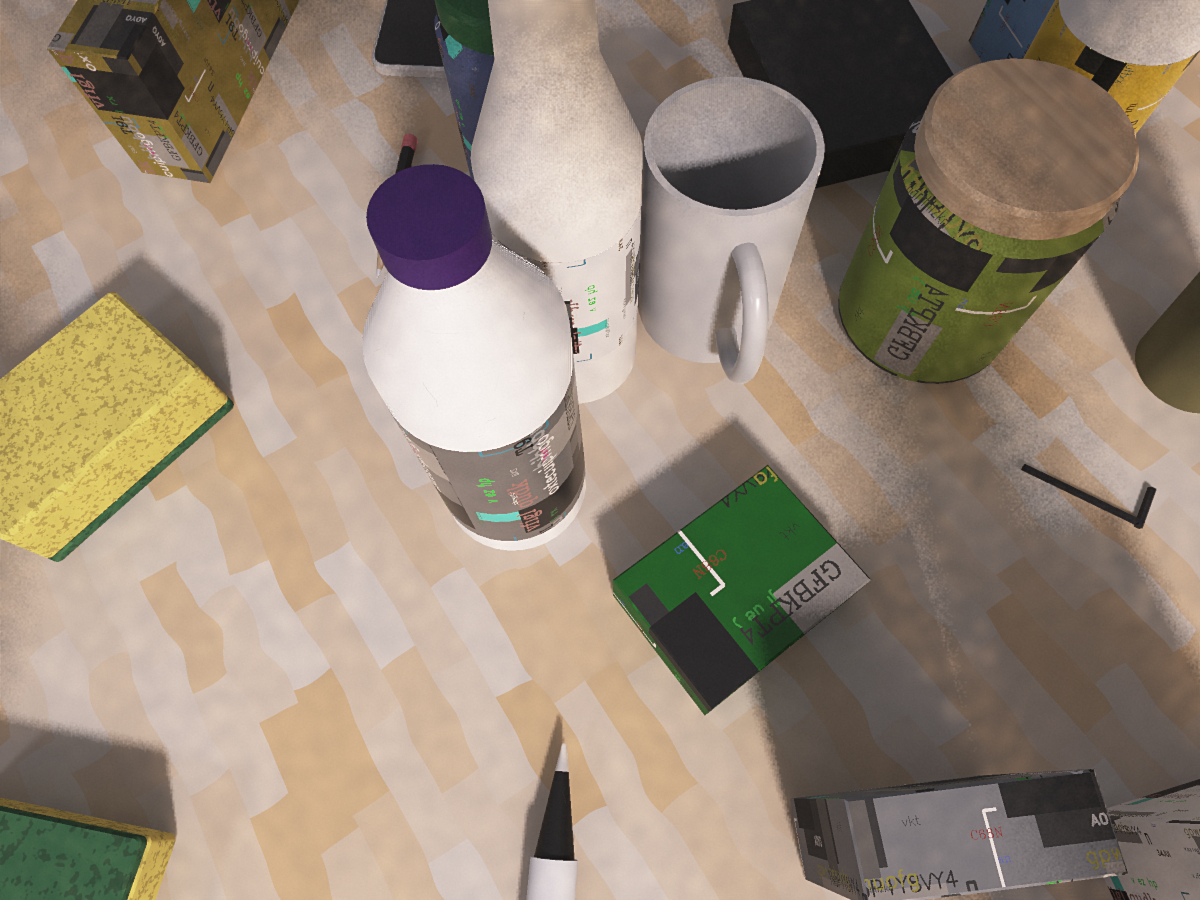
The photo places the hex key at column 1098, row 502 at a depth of thirty-seven centimetres.
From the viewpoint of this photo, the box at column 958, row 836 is twenty-four centimetres away.
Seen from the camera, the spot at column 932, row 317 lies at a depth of thirty-five centimetres.
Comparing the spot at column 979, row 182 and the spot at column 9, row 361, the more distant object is the spot at column 9, row 361.
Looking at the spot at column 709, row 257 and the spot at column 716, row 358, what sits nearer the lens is the spot at column 709, row 257.
